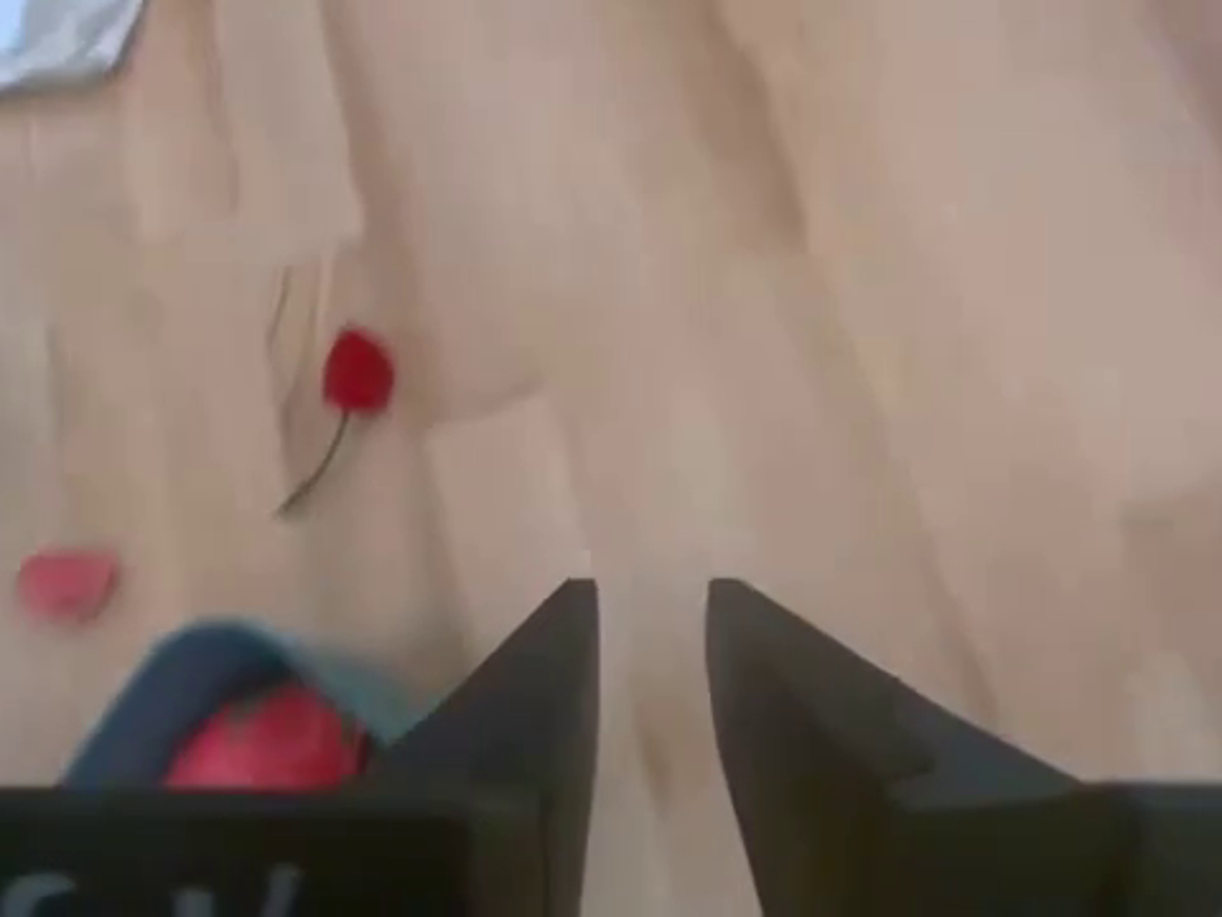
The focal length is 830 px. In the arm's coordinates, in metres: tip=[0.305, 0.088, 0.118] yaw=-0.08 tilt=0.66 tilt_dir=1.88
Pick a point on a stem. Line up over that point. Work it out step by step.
Stem: at (304, 487)
Where the gripper would land: (758, 637)
Error right in the picture ≈ -0.147 m
Error up in the picture ≈ 0.050 m
Picture right, in the arm's axes = (cos(yaw), sin(yaw)) = (cos(-0.08), sin(-0.08)) = (0.997, -0.080)
Picture up, in the arm's axes = (-sin(yaw), cos(yaw)) = (0.080, 0.997)
Move = error right · picture right + error up · picture up = -0.147 · (0.997, -0.080) + 0.050 · (0.080, 0.997) = (-0.143, 0.062) m
New position = tip + move = (0.305, 0.088) + (-0.143, 0.062) = (0.162, 0.150) m
Distance to move = √((-0.143)² + 0.062²) = 0.156 m
Lined up to begin with (within 0.02 m)? 0.156 ≥ 0.02, so no
